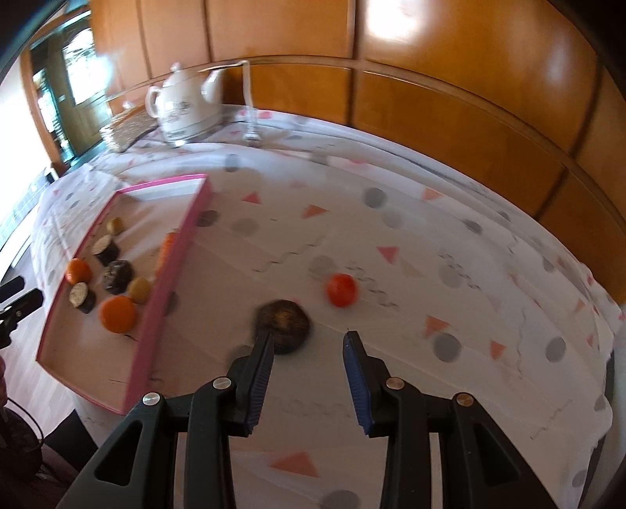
(1) Locate the orange at [118, 313] first; is the red tomato at [342, 290] on its left or right side in the image?
Solution: right
(2) the spot where the pink-edged tray at [125, 359] is: what camera-relative move (left/right, up/down, forward/back) gets the red tomato at [342, 290] there? I need it in cm. Use signs: + is right and up and forward.
Solution: -20.9, -6.9, -3.6
(3) In terms of the image's left and right, which way does the red tomato at [342, 290] go to reach the carrot at [166, 246]?
Solution: left
(4) Judging by the image, which way, down or up, should the carrot at [166, 246] go to reach the pink-edged tray at [125, 359]?
Solution: down
(5) Hey, can you tell me if the red tomato at [342, 290] is narrower than 6cm? Reply YES or NO.
Solution: YES.
